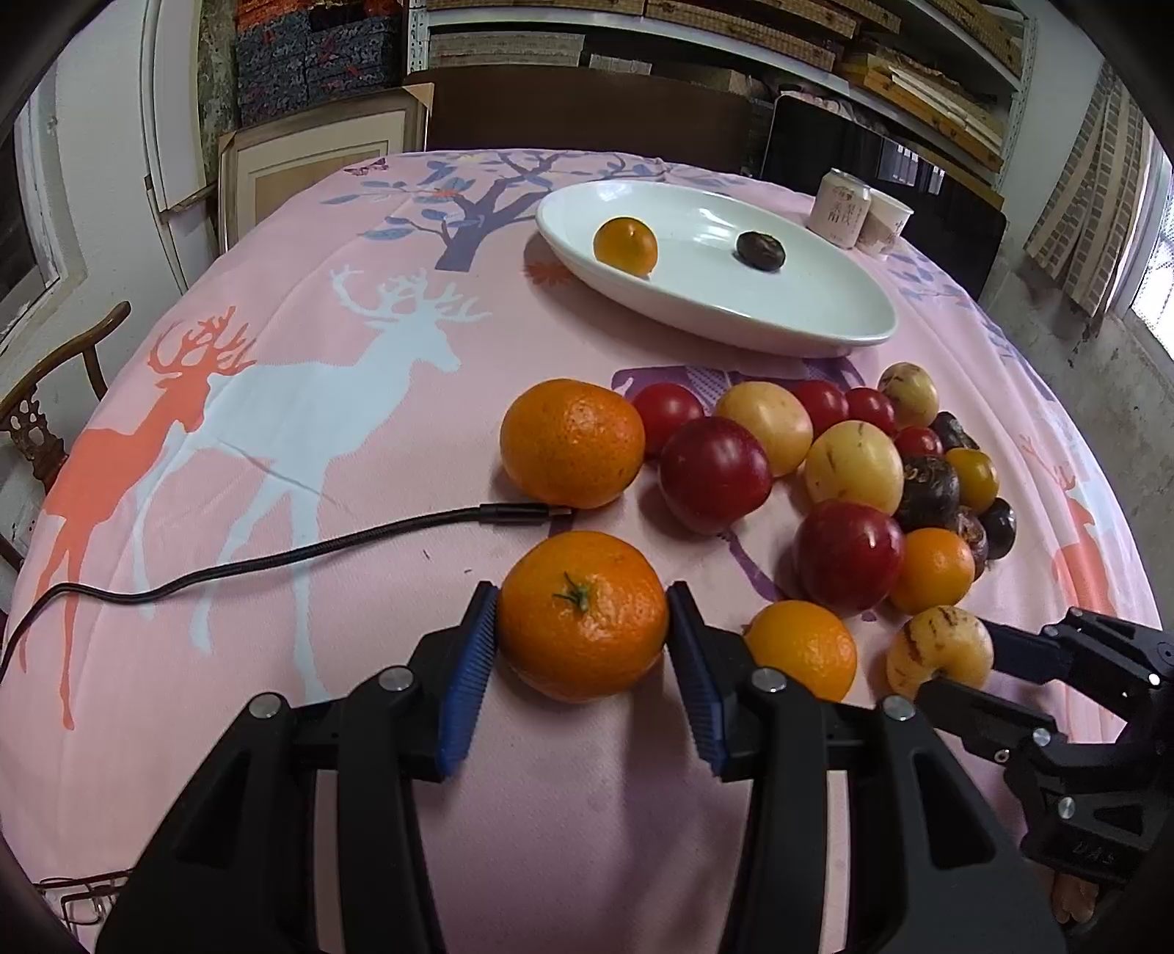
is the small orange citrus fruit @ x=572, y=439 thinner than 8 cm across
yes
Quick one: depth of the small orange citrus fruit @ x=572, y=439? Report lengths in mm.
131 mm
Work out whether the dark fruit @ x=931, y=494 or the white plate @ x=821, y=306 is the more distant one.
the white plate
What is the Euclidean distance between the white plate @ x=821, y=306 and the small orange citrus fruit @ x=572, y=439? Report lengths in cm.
25.8 cm
